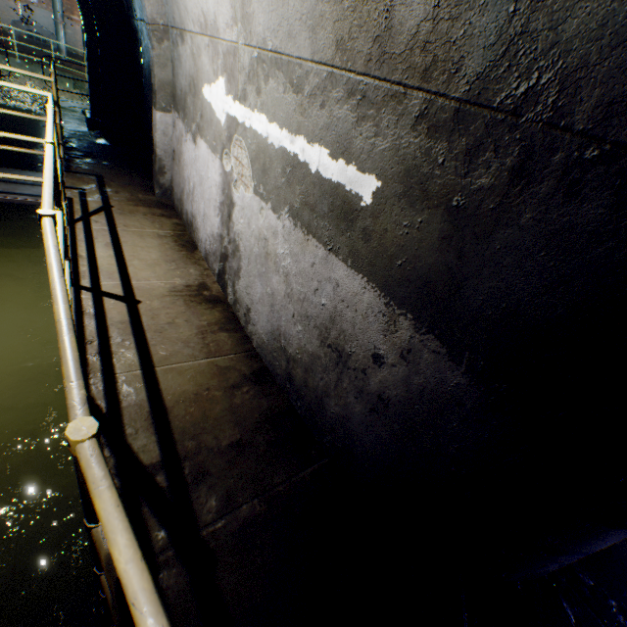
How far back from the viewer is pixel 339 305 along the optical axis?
79.5 inches

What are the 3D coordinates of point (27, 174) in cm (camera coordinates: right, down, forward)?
(-409, -199, 449)

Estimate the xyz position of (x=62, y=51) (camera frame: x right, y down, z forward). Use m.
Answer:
(-14.25, -14.86, 17.78)

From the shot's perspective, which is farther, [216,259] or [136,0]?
[136,0]

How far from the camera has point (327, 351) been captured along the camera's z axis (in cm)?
219

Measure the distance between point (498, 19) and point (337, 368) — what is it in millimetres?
1788

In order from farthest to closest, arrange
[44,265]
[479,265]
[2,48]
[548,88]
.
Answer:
[2,48]
[44,265]
[479,265]
[548,88]

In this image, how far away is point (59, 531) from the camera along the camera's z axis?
2311mm

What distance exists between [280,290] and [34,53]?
25.3m

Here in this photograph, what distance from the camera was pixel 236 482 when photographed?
2.01 meters

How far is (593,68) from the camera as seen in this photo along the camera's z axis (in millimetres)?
883

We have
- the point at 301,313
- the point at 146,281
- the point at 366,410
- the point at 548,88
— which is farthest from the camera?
the point at 146,281

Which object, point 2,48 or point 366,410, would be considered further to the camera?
point 2,48

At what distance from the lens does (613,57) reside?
0.85m

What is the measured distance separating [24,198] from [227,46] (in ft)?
10.8

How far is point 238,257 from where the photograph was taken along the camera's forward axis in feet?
10.4

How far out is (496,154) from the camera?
3.76ft

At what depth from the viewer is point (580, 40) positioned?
88 centimetres

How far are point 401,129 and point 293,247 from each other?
3.61 feet

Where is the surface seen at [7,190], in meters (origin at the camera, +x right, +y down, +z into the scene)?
(-3.89, -1.56, 3.99)

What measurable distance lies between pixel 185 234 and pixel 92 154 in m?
3.30

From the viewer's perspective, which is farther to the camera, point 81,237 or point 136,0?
point 136,0

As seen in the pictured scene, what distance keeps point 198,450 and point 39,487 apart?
1.52m
